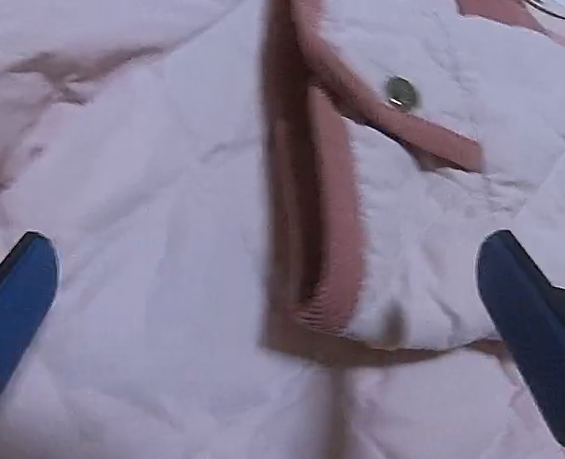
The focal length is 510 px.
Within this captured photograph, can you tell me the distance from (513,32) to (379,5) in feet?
0.220

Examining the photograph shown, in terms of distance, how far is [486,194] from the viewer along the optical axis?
156mm

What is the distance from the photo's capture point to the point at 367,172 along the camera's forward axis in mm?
147

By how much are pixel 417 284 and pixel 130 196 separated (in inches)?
3.56

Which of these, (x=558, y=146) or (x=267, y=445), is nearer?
(x=267, y=445)

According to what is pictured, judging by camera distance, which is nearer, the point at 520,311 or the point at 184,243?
the point at 520,311

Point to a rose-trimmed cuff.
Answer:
(307,151)

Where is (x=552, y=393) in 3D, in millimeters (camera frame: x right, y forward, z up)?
(47, 80, -32)

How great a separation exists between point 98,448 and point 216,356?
45 mm

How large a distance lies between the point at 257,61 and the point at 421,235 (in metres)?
0.088

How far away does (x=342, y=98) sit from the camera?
0.154m

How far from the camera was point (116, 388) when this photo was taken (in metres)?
0.136

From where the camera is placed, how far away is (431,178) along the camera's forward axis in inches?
5.92

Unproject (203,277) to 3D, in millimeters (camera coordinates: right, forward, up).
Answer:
(-24, 156, -15)

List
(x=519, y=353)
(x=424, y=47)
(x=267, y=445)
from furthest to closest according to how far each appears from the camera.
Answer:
1. (x=424, y=47)
2. (x=267, y=445)
3. (x=519, y=353)

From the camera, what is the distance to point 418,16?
17.4 centimetres

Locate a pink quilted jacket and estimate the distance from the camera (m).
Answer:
[115, 34], 0.160 m

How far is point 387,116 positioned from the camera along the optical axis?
0.498 feet

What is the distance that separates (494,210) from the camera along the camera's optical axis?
0.525 ft
